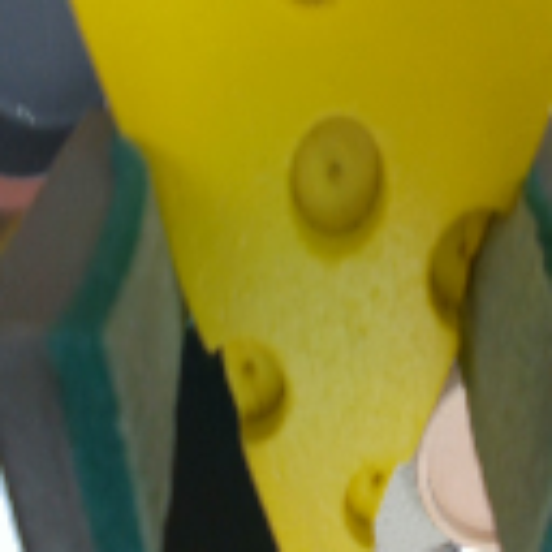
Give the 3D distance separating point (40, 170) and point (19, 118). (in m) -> 0.023 m or so.
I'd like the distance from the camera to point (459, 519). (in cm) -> Roughly 44.7 cm.
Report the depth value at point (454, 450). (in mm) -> Looks like 422 mm.
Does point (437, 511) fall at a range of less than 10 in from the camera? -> no
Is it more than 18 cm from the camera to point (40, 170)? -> yes
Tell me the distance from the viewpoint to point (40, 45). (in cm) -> Close to 26.9 cm.
